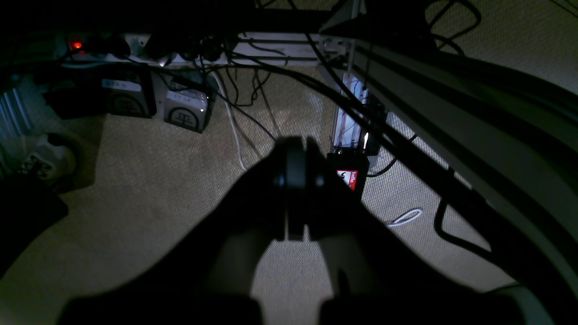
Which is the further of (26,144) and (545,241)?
(26,144)

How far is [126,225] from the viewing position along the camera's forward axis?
75.1 cm

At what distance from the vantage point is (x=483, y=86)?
0.154 metres

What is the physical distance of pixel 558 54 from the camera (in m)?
0.577

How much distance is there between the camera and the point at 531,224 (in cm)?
11.9

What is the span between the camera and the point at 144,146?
61.7 cm

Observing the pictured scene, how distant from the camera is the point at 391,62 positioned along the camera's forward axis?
0.917 feet

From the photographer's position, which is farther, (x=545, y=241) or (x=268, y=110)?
(x=268, y=110)

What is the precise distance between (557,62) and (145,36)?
91.6cm

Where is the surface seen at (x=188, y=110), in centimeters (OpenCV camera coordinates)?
(-23.7, -12.3, 55.1)

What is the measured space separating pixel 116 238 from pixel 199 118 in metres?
0.535

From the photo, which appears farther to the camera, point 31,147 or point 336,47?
point 31,147

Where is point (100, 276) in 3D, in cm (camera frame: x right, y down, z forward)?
(-70.2, 40.4, 87.7)

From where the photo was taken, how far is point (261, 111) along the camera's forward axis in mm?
603

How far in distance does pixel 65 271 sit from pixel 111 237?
300mm

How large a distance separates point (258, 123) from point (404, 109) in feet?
1.381

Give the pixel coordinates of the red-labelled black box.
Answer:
(348,174)

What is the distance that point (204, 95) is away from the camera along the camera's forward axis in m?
0.534
